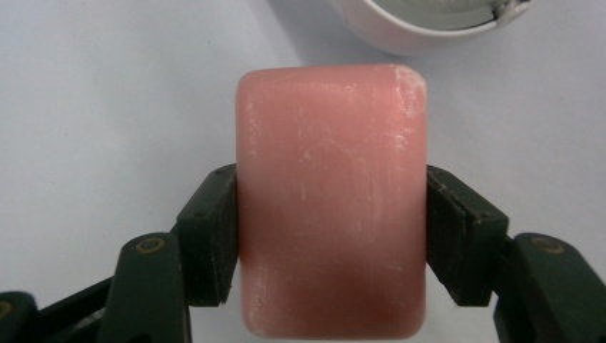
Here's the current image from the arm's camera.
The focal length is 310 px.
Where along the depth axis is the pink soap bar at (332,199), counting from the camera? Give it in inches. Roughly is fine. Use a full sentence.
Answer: Looking through the camera, the pink soap bar at (332,199) is about 3in away.
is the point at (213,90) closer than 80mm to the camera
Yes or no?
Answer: no
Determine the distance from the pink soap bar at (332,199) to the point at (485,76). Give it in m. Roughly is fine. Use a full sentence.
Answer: distance from the pink soap bar at (332,199) to the point at (485,76) is roughly 0.10m
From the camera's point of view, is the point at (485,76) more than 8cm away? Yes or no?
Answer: yes
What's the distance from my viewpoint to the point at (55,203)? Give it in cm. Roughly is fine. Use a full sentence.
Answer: The point at (55,203) has a depth from the camera of 15cm.
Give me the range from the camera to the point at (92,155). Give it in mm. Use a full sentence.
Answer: The z-distance from the camera to the point at (92,155) is 148mm.
